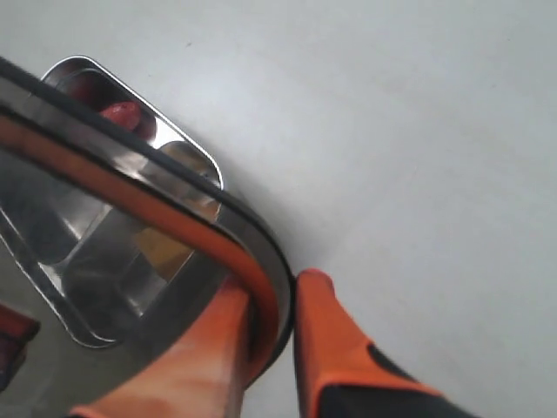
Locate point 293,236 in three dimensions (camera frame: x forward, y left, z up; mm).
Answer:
(321, -12, -33)

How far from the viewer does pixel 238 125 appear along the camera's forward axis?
0.370m

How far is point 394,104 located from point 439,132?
40mm

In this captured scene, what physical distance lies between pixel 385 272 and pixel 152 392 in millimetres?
244

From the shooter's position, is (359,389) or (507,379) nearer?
(359,389)

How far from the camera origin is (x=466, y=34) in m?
0.316

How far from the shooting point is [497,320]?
0.256 metres

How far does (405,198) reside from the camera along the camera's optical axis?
29.8 centimetres

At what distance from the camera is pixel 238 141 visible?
36.5 centimetres

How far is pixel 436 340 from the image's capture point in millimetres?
265

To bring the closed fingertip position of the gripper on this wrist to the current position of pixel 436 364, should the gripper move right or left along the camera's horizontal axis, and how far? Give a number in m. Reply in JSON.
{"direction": "right", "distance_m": 0.097}

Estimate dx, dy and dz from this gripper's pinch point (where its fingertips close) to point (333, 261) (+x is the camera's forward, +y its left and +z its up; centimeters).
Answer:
(18.4, -4.1, -1.8)

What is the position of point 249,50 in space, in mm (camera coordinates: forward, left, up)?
(390, 25, 128)

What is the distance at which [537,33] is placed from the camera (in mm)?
296

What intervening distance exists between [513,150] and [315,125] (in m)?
0.140

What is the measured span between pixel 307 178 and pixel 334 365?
0.261m

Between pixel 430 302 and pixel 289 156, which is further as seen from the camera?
pixel 289 156

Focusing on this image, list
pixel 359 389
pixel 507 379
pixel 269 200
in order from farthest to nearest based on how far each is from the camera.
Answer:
1. pixel 269 200
2. pixel 507 379
3. pixel 359 389

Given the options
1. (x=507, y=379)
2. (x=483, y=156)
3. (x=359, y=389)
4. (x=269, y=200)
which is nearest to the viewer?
(x=359, y=389)

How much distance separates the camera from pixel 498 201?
27.5 centimetres

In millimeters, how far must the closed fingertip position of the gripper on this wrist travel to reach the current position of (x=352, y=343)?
41

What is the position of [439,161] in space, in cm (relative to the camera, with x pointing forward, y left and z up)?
(29.7, -11.2, 2.1)

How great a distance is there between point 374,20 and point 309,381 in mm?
324

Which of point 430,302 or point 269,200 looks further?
point 269,200

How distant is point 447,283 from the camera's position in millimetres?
272

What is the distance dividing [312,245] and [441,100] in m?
0.139

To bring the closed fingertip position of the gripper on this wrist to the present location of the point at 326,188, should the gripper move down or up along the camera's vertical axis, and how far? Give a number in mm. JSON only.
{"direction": "up", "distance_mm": 34}
